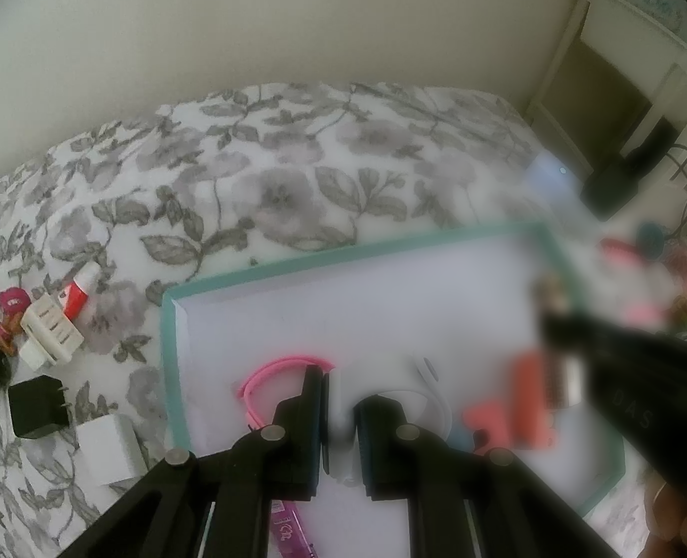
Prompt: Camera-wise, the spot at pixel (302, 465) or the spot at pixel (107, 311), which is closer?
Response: The spot at pixel (302, 465)

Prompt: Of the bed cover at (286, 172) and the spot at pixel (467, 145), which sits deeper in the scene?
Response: The spot at pixel (467, 145)

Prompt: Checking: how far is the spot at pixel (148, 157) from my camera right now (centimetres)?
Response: Roughly 25.5 cm

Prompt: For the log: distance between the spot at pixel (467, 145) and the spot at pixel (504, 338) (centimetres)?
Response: Roughly 21.4 cm

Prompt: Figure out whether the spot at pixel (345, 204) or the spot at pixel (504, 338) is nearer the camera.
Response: The spot at pixel (504, 338)

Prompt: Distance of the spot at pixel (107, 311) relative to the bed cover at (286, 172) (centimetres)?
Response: Roughly 18.0 cm

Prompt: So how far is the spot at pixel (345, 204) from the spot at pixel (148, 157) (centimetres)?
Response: Roughly 21.5 cm

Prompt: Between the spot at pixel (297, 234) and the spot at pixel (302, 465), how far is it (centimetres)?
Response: Roughly 17.8 cm

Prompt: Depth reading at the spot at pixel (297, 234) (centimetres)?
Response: Roughly 22.5 cm

